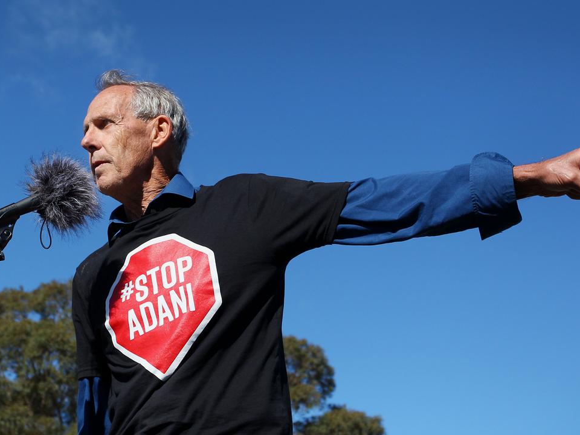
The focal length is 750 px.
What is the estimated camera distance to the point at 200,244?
2.96m

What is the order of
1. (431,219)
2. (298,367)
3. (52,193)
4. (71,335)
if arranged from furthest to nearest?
1. (298,367)
2. (71,335)
3. (52,193)
4. (431,219)

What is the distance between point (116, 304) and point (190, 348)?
0.50 m

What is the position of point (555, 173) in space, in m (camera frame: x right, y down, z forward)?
(0.83, -0.14, 2.37)

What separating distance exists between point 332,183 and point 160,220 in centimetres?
79

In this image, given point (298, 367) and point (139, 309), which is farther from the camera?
point (298, 367)

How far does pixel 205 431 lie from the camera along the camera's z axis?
8.45ft

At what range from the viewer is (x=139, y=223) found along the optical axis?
10.7ft

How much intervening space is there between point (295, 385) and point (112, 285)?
27.9 metres

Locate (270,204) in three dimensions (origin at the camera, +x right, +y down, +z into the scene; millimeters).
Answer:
(-75, -51, 2946)

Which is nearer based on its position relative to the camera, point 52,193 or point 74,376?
point 52,193

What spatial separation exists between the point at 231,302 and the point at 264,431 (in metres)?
0.49

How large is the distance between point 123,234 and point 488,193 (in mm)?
1653

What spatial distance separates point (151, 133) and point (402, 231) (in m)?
1.43

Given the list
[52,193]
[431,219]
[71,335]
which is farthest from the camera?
[71,335]

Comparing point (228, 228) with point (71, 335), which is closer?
point (228, 228)

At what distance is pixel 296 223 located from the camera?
9.35ft

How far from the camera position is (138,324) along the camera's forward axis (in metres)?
2.97

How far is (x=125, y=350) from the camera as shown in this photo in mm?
2969

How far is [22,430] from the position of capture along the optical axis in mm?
21935

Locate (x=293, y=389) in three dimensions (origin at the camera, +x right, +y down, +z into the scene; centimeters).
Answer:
(16, 696, 3036)

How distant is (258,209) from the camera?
2.95 m

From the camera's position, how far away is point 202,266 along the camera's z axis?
289cm
